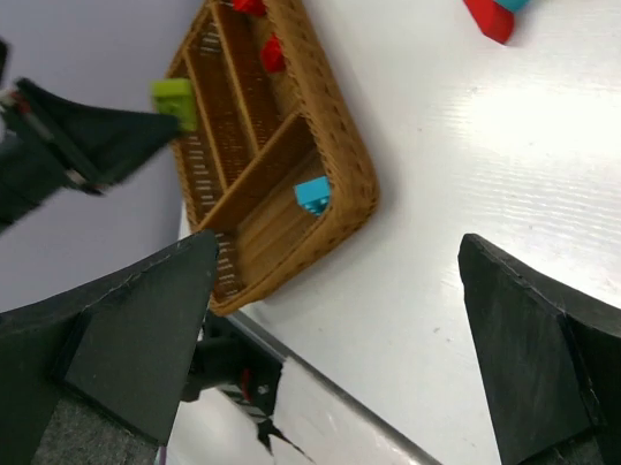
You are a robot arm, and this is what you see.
L/R offset to the wicker tray at (x=265, y=147) (cm; positive means right)	-9.1
left or right the lime-green lego at (x=173, y=96)	left
lateral gap to the small teal four-stud brick at (x=311, y=193) (cm; positive means right)	-3.3
